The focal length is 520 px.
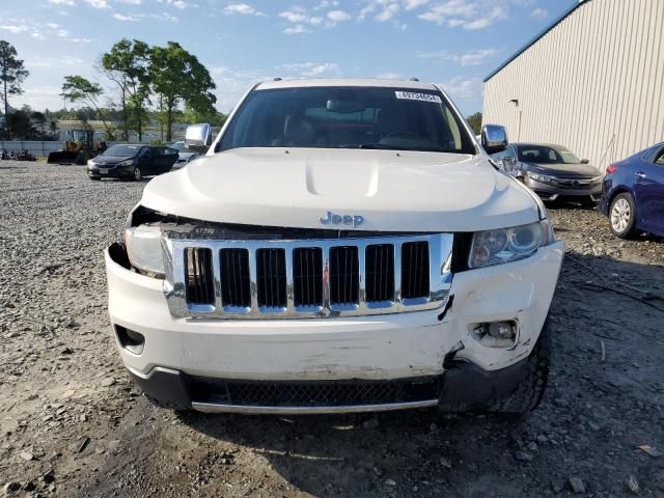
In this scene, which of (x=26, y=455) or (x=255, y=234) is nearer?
(x=255, y=234)

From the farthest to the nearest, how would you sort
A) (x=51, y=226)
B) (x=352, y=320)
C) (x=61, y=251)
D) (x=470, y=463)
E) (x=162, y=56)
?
(x=162, y=56) > (x=51, y=226) > (x=61, y=251) > (x=470, y=463) > (x=352, y=320)

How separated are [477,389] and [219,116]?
5987cm

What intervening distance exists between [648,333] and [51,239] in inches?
281

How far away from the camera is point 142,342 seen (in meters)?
2.03

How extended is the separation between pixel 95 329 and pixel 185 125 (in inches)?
2527

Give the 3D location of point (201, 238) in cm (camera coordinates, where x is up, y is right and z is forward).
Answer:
(4, -48, 191)

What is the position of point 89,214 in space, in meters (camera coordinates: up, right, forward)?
(0.67, -4.64, 9.88)

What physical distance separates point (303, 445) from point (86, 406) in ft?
3.91

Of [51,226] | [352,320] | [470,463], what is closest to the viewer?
[352,320]

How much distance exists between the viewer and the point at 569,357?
3230mm

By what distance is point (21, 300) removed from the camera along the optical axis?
434cm

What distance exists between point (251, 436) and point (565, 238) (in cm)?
619

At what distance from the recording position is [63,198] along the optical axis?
502 inches

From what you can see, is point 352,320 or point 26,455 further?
point 26,455

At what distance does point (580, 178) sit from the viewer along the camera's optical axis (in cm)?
1035

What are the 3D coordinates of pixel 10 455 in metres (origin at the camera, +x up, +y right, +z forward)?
(-0.90, -1.40, 2.25)

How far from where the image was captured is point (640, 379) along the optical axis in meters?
2.96

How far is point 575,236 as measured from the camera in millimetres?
7477

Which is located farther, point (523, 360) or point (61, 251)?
point (61, 251)

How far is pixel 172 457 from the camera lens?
7.32 ft

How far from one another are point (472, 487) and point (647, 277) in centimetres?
415

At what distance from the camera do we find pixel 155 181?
2420 mm
